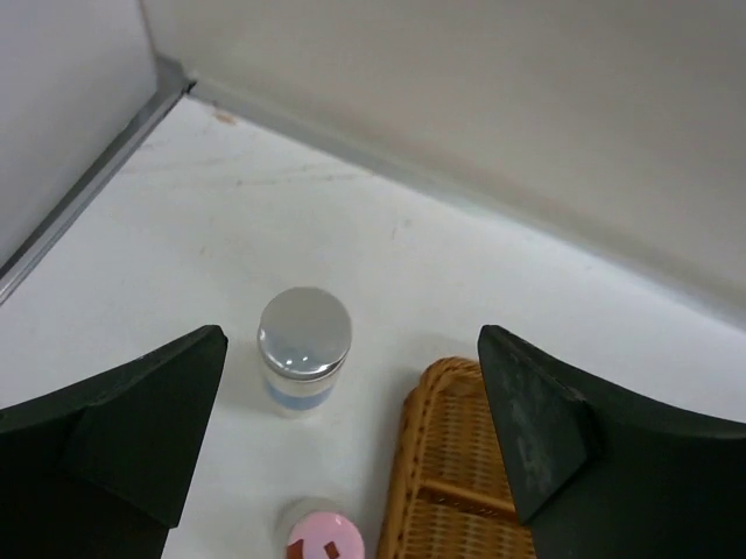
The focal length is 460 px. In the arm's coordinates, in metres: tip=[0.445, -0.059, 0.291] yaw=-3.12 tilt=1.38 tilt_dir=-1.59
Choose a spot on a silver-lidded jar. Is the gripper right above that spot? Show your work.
Silver-lidded jar: pixel (304, 334)
Spot straight below the gripper: (294, 453)
Gap right in the picture: about -0.007 m, after correcting for the viewing angle (in raw pixels, the point is right of the landing spot)
Gap up in the picture: about 0.048 m
Picture right, in the arm's axes = (cos(yaw), sin(yaw)) = (cos(-3.12), sin(-3.12)) = (-1.000, -0.022)
Picture up, in the arm's axes = (-sin(yaw), cos(yaw)) = (0.022, -1.000)
Move = gap right * picture right + gap up * picture up = -0.007 * (-1.000, -0.022) + 0.048 * (0.022, -1.000) = (0.008, -0.048) m
Target = tip + move = (0.445, -0.059) + (0.008, -0.048) = (0.453, -0.107) m
Length of the move = sqrt(0.008^2 + (-0.048)^2) = 0.049 m
Lined up (within 0.02 m)? 0.049 >= 0.02, so no
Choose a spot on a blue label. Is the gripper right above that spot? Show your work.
Blue label: pixel (294, 402)
Spot straight below the gripper: (294, 453)
Gap right in the picture: about -0.007 m
Gap up in the picture: about 0.024 m
Picture right, in the arm's axes = (cos(yaw), sin(yaw)) = (cos(-3.12), sin(-3.12)) = (-1.000, -0.022)
Picture up, in the arm's axes = (-sin(yaw), cos(yaw)) = (0.022, -1.000)
Move = gap right * picture right + gap up * picture up = -0.007 * (-1.000, -0.022) + 0.024 * (0.022, -1.000) = (0.008, -0.024) m
Target = tip + move = (0.445, -0.059) + (0.008, -0.024) = (0.453, -0.083) m
Length of the move = sqrt(0.008^2 + (-0.024)^2) = 0.025 m
Lined up (within 0.02 m)? 0.025 >= 0.02, so no
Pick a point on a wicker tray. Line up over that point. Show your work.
Wicker tray: pixel (449, 509)
Spot straight below the gripper: (294, 453)
Gap right in the picture: about 0.130 m
Gap up in the picture: about -0.044 m
Picture right, in the arm's axes = (cos(yaw), sin(yaw)) = (cos(-3.12), sin(-3.12)) = (-1.000, -0.022)
Picture up, in the arm's axes = (-sin(yaw), cos(yaw)) = (0.022, -1.000)
Move = gap right * picture right + gap up * picture up = 0.130 * (-1.000, -0.022) + (-0.044) * (0.022, -1.000) = (-0.131, 0.041) m
Target = tip + move = (0.445, -0.059) + (-0.131, 0.041) = (0.314, -0.018) m
Length of the move = sqrt((-0.131)^2 + 0.041^2) = 0.137 m
Lined up already (within 0.02 m)? 0.137 >= 0.02, so no
